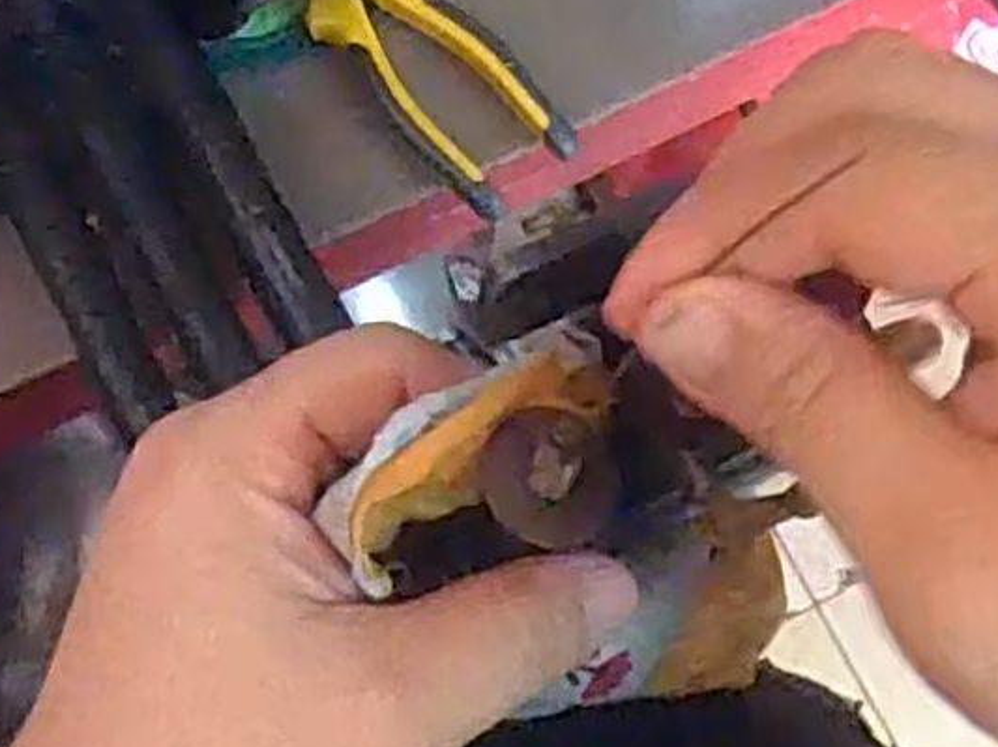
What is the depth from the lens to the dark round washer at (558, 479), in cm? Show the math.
Opposite edges: (547, 407), (547, 551)
Actual size across the view ≈ 2.8 cm
Apparent size = 551 − 407 = 144 px
Focal length ≈ 1350 px
Depth = focal length × actual size / apparent size = 1350 × 2.8 / 144 = 26.2 cm
